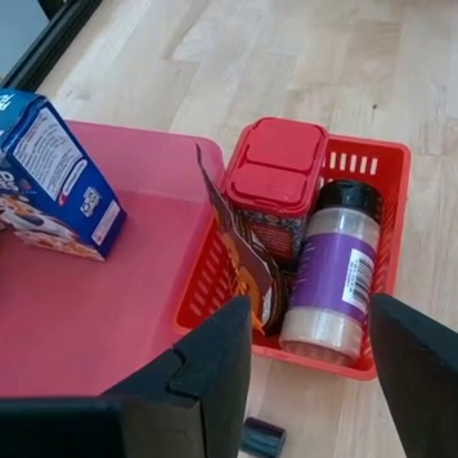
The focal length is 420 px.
**With 20 cm more along my pointing direction, would I still be short of the red-lidded jar at column 275, row 167? Answer yes or no.**
no

**Suppose you drive the end effector forward by 9 cm. Would you still come up short of the red tray at column 111, row 290? Answer yes or no.**
yes

**How should I move, left or right, to get my gripper in line with the purple-labelled jar at column 332, row 264?**
right

**For alignment with the red basket at column 391, row 161, what lateral step should the arm take (centimetres)?**
right by 7.0 cm

**Does the end effector need a leftward or rightward shift to align with the red tray at column 111, row 290?**
left

